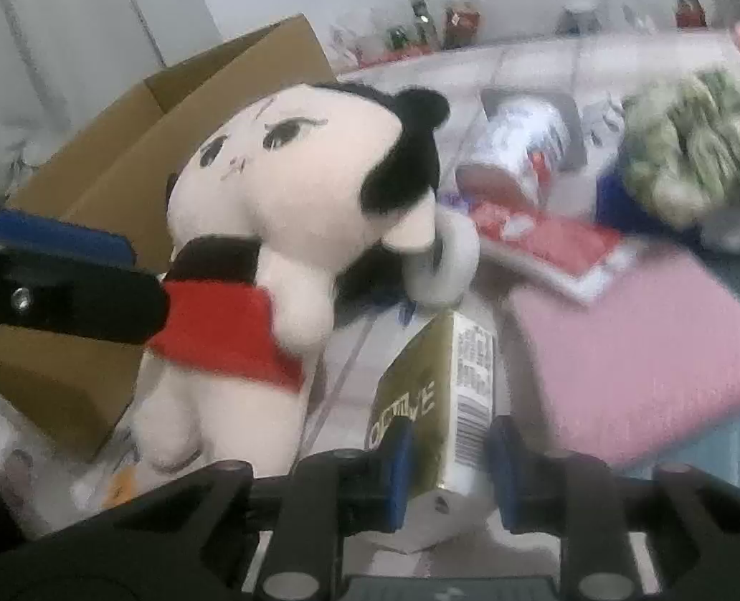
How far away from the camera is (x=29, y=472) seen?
33.3 centimetres

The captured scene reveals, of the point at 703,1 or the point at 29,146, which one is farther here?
the point at 29,146

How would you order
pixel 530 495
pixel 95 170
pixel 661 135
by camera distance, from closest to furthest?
1. pixel 530 495
2. pixel 661 135
3. pixel 95 170

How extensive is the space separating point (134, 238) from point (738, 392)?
1.129 ft

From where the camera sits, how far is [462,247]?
0.253m

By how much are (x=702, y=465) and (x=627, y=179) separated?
0.384 ft

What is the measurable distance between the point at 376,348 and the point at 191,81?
0.457 meters

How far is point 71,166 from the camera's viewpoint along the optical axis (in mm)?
542

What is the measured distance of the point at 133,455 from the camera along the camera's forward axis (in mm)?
293

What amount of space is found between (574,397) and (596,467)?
7.9 centimetres

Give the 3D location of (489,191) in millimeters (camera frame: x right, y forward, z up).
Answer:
(63, 278, 58)

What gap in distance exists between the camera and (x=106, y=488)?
28.3 centimetres

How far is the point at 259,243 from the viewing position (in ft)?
0.780

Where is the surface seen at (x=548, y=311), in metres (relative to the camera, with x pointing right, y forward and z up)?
(0.070, 0.205, -0.004)

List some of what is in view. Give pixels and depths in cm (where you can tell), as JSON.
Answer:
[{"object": "doll", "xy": [291, 202], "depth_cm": 23.3}, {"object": "gold carton", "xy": [441, 396]}]

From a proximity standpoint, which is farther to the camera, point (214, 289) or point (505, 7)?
point (505, 7)

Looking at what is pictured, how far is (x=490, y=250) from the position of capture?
0.245 meters

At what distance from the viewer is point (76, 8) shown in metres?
1.253
